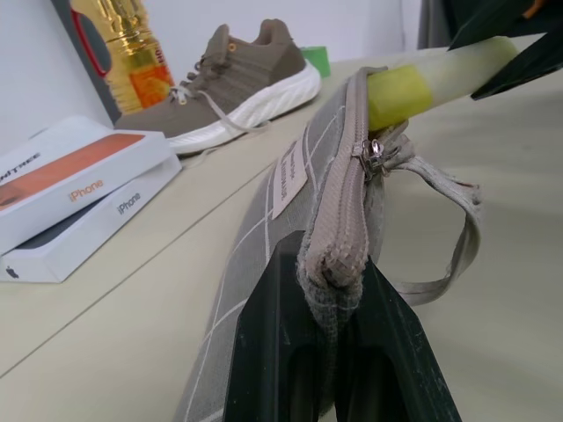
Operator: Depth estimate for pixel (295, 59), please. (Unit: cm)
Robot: 45.3
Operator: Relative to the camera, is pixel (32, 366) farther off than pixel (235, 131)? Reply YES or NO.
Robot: NO.
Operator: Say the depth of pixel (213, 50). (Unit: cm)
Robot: 40.4
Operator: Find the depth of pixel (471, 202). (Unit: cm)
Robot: 8.9
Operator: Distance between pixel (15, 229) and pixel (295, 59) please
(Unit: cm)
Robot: 36.0
